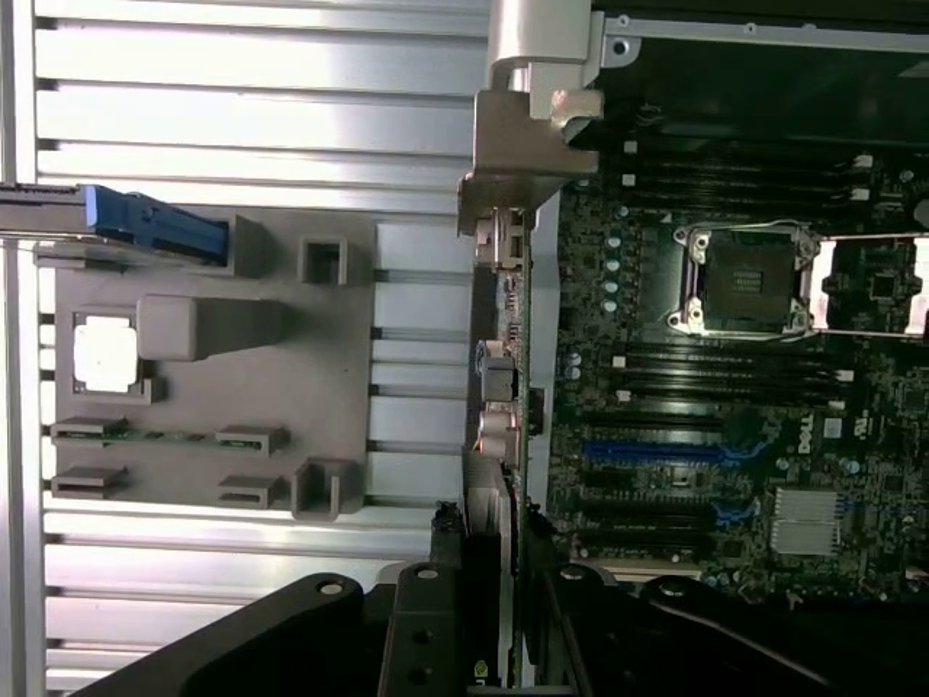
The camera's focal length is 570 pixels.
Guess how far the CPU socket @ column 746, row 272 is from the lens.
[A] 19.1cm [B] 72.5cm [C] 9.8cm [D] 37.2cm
D
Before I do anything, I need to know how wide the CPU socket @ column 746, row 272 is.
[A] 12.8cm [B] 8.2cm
B
